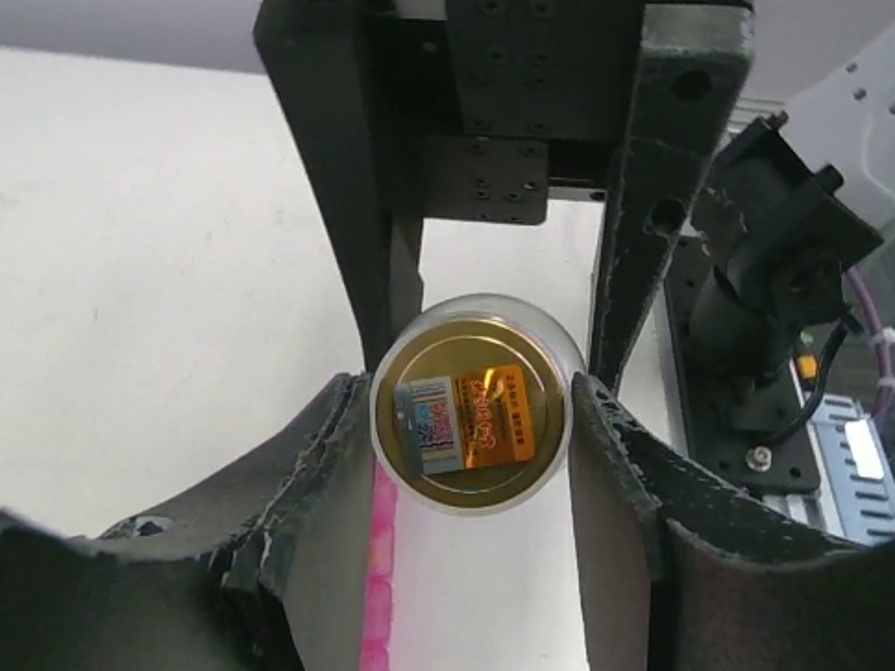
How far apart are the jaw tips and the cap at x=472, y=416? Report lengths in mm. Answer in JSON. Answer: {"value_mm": 11}
